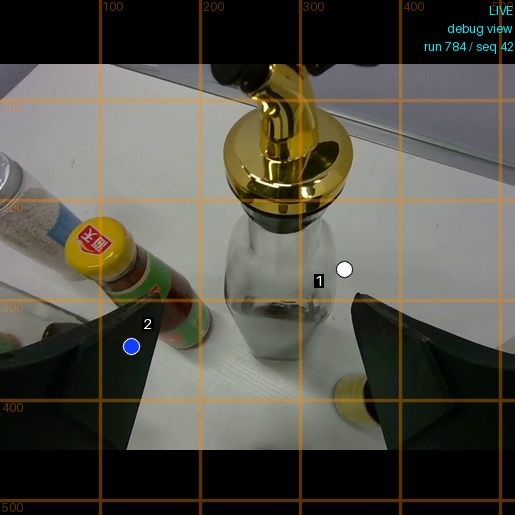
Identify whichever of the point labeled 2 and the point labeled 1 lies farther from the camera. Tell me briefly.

The point labeled 1 sits farther back.

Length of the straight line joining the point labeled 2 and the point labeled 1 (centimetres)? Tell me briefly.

Around 27.1 centimetres.

